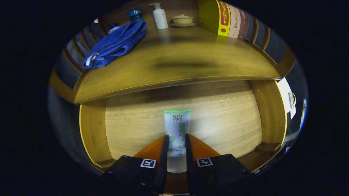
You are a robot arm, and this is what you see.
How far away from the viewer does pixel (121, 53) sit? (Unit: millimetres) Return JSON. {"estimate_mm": 159}
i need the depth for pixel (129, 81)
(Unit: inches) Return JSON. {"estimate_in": 5.5}
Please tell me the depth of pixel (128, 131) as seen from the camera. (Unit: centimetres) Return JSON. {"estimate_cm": 19.6}
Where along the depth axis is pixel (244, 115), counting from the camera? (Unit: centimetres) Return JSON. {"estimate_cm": 18.4}
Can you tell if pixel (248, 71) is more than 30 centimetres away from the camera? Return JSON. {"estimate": false}
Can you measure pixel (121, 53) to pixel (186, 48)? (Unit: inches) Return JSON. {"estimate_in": 6.3}
